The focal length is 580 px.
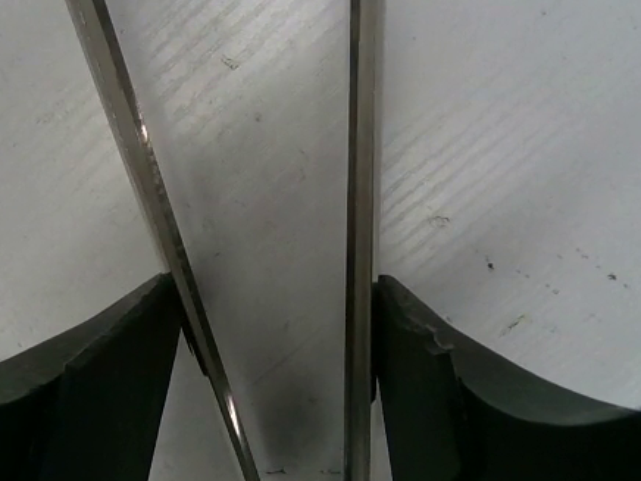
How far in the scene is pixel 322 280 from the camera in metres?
0.152

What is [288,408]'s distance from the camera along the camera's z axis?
160mm

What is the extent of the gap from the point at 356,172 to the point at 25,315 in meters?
0.094

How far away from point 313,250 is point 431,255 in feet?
0.102

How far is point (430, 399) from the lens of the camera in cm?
9.2

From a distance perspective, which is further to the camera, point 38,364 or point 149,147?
point 149,147

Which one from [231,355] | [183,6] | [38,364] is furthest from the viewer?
[231,355]

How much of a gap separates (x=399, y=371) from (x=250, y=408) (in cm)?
5.9

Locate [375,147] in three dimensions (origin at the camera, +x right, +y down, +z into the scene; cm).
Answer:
(1.4, -2.3, 14.5)

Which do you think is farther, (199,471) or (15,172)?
(199,471)

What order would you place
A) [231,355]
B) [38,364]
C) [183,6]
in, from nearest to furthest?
1. [38,364]
2. [183,6]
3. [231,355]

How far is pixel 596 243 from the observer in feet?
0.512

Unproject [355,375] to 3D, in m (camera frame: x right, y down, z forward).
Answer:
(0.009, 0.037, 0.159)

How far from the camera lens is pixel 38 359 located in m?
0.090

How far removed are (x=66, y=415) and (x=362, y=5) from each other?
10.9 cm

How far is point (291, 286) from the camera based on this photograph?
0.498ft

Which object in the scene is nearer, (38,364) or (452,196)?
(38,364)

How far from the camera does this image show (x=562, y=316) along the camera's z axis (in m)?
0.160

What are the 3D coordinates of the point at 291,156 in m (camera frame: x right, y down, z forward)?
(-0.007, -0.021, 0.144)

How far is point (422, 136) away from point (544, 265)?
0.160 ft

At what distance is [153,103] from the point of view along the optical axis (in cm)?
13.8

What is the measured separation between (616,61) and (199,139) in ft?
0.349

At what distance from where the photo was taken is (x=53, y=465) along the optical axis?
0.247ft
